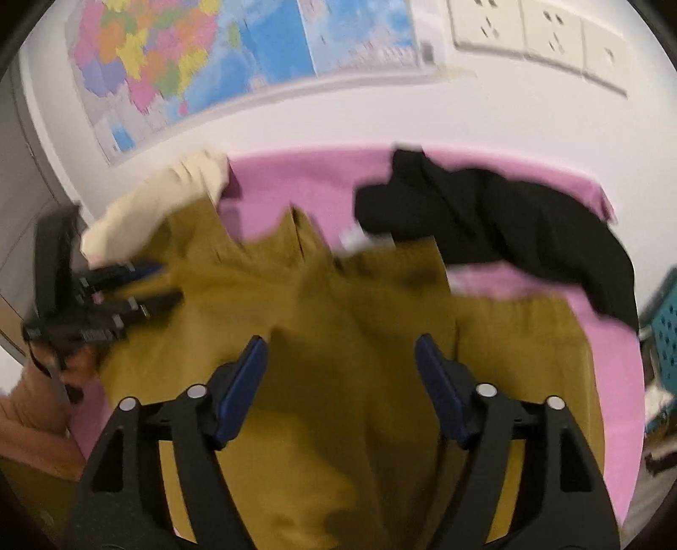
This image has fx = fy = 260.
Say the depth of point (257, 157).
Approx. 39.4cm
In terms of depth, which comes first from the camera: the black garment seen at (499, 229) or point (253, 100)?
The black garment seen at (499, 229)
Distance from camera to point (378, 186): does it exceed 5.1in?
Yes
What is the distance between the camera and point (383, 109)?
Approx. 28.2cm
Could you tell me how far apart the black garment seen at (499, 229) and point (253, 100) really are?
Approx. 37.2cm
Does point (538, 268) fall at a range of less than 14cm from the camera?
No
